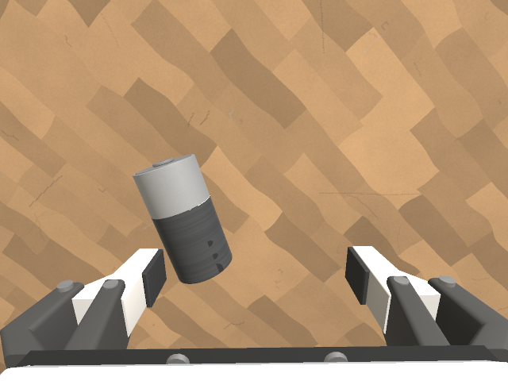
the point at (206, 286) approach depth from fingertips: 1.7 cm
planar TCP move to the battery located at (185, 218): left 2.7 cm / up 2.5 cm
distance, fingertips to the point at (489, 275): 12.2 cm
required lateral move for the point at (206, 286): left
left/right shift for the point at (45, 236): left 10.6 cm
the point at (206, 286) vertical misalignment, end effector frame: down 2.4 cm
